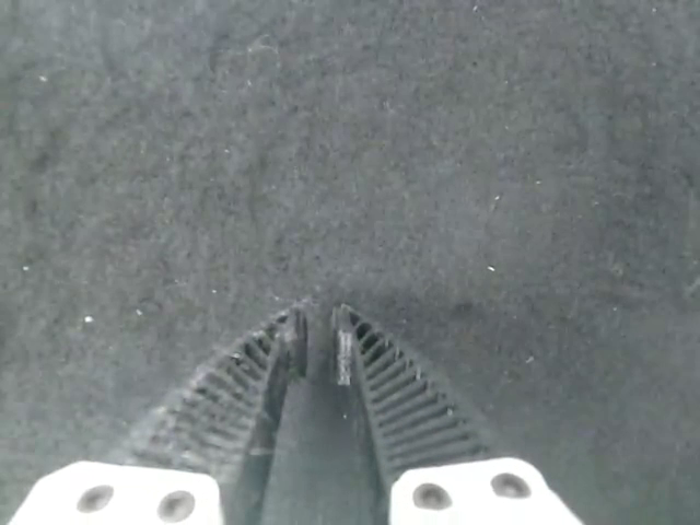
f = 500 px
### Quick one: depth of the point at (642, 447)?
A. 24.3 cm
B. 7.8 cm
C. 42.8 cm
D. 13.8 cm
D

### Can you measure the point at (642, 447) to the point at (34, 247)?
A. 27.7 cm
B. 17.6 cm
B

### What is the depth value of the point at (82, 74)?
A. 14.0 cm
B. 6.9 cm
A

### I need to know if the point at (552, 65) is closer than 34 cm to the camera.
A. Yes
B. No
A

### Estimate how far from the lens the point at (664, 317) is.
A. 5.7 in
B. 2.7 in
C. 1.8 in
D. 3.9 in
A

